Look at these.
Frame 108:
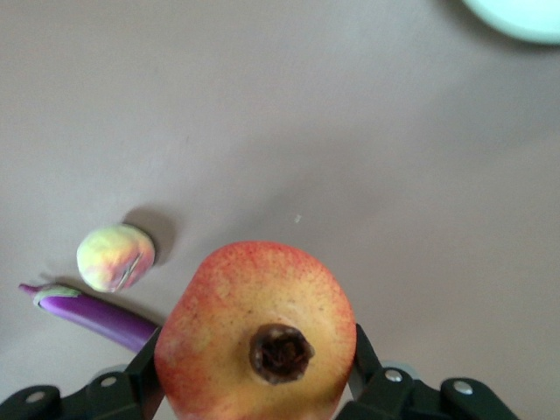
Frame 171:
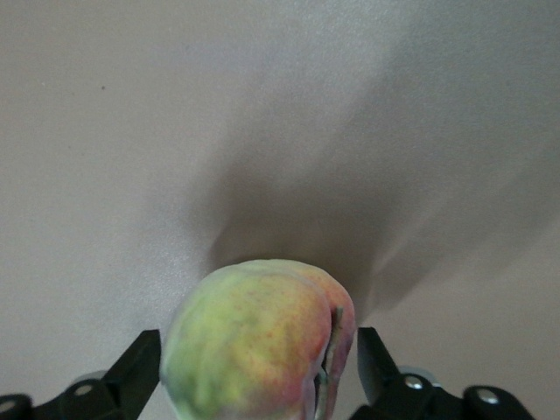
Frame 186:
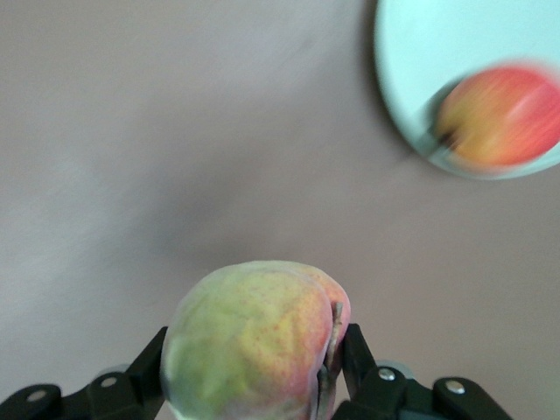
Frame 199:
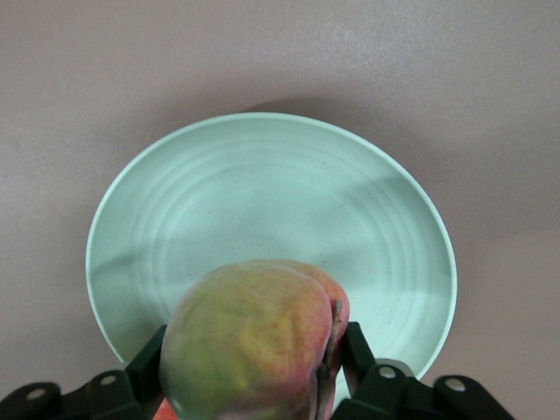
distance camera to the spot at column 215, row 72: 19.0 centimeters.
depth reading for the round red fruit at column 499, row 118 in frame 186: 21.6 centimeters.
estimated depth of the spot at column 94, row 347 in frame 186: 33.5 centimeters.
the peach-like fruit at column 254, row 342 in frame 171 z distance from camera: 10.4 centimeters.
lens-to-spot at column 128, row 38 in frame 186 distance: 24.3 centimeters.
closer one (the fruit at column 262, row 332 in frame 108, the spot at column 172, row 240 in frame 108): The fruit at column 262, row 332 in frame 108.
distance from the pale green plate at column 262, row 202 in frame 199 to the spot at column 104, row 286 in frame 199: 11.7 centimeters.
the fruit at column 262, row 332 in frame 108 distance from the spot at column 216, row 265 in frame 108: 3.0 centimeters.
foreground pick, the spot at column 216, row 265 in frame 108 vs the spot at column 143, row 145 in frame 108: The spot at column 216, row 265 in frame 108.
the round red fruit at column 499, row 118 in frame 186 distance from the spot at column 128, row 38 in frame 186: 26.1 centimeters.
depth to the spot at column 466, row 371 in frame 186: 38.3 centimeters.
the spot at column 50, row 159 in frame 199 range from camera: 21.4 centimeters.
